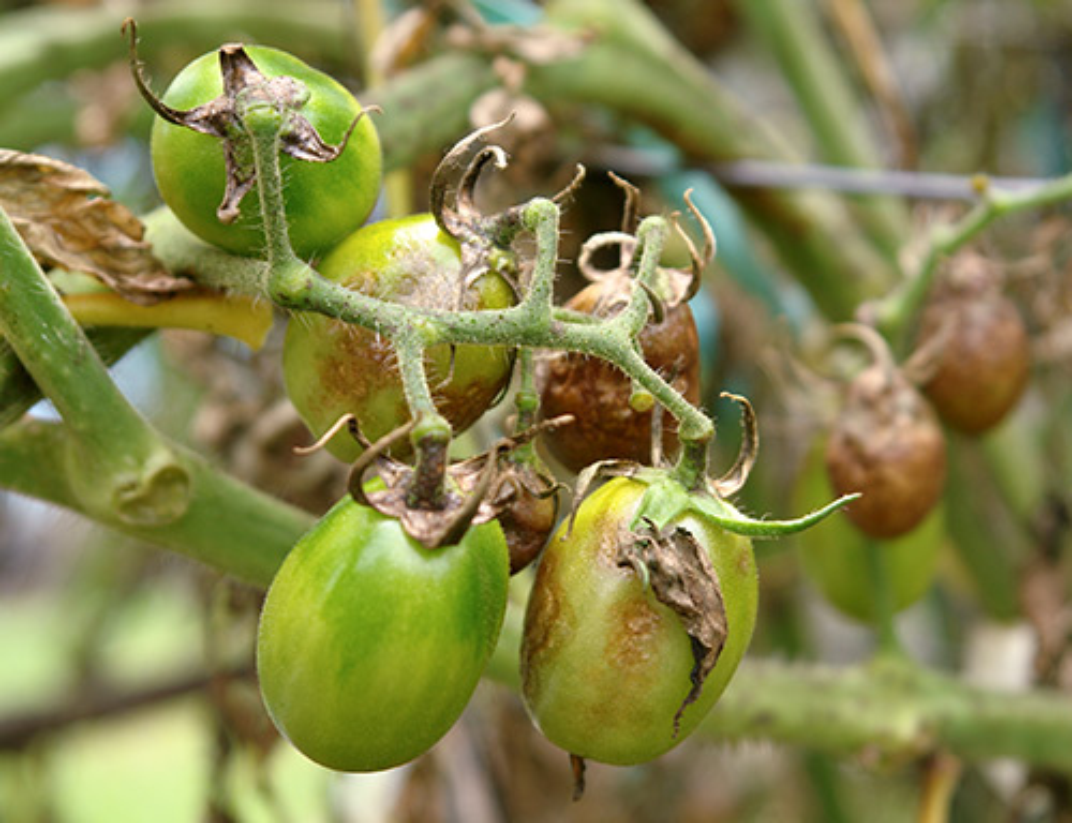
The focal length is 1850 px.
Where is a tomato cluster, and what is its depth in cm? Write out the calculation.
Location: (477, 517)
Opposite edges: (226, 48), (637, 761)
Span in pixels = √((637 - 226)² + (761 - 48)²) = 823 px
Real span ≈ 14.9 cm
Depth = focal length · real span / span in pixels = 1850 · 14.9 / 823 = 33.5 cm
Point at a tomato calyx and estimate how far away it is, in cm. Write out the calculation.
Location: (682, 551)
Opposite edges: (678, 719), (725, 393)
Span in pixels = √((725 - 678)² + (719 - 393)²) = 329 px
Real span ≈ 5.9 cm
Depth = focal length · real span / span in pixels = 1850 · 5.9 / 329 = 33.2 cm
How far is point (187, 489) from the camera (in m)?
0.386
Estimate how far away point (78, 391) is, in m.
0.357
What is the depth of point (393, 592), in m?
0.316
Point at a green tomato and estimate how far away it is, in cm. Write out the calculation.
Location: (622, 635)
Opposite edges: (594, 759), (646, 487)
Span in pixels = √((646 - 594)² + (759 - 487)²) = 277 px
Real span ≈ 5.0 cm
Depth = focal length · real span / span in pixels = 1850 · 5.0 / 277 = 33.4 cm
